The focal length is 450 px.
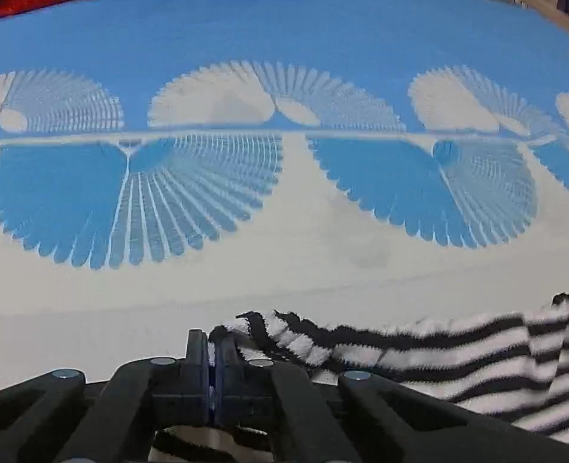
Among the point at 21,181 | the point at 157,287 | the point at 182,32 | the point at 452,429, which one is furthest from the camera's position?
the point at 182,32

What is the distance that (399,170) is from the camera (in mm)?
406

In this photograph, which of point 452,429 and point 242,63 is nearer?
point 452,429

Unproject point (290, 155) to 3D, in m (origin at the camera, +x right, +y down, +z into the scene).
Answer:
(0.006, -0.068, 0.398)

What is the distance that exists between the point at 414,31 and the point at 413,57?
5.15 inches

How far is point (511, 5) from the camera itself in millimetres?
1025

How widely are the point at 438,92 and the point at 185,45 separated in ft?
1.101

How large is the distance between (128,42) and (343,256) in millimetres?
421

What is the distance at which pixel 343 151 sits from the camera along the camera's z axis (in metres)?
0.415

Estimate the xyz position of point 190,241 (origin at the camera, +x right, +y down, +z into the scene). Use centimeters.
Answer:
(-6.7, 0.7, 31.2)

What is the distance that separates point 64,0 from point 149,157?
1.600 feet

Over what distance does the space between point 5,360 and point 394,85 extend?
1.666ft

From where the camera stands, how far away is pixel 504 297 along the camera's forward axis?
31.3 centimetres

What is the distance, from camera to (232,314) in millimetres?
275

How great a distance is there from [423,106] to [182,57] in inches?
11.73

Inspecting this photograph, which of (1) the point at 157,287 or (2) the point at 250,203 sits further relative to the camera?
(2) the point at 250,203

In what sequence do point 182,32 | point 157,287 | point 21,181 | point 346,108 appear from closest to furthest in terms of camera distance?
point 157,287
point 21,181
point 346,108
point 182,32

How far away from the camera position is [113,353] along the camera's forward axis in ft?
0.796

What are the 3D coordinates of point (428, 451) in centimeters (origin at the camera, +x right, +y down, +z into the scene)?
(2.5, 3.6, 6.6)

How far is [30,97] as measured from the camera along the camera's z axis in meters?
0.419

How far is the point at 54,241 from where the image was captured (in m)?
0.293

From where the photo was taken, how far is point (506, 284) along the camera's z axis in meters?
0.323

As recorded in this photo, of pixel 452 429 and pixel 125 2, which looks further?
pixel 125 2
